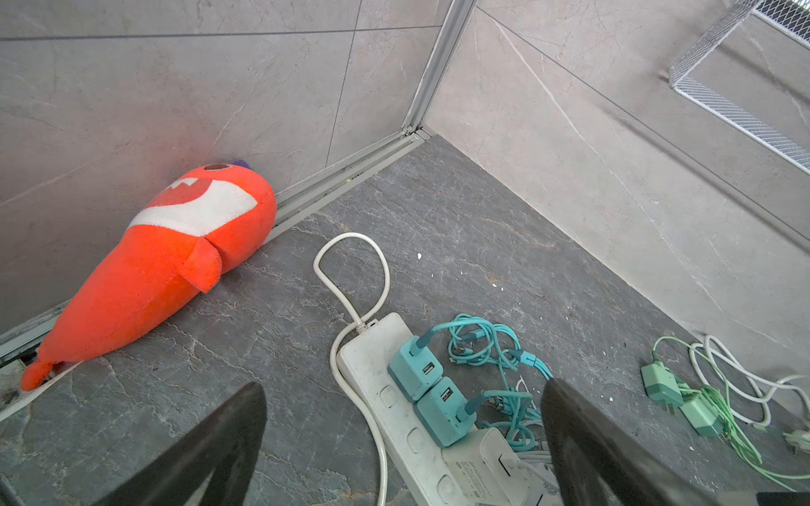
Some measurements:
Must the jaws be moved left so they line up with the white power strip @ (364, 355)?
Yep
Along the approach direction, how far must the gripper still advance to reach the white power strip @ (364, 355)?
Approximately 0.141 m
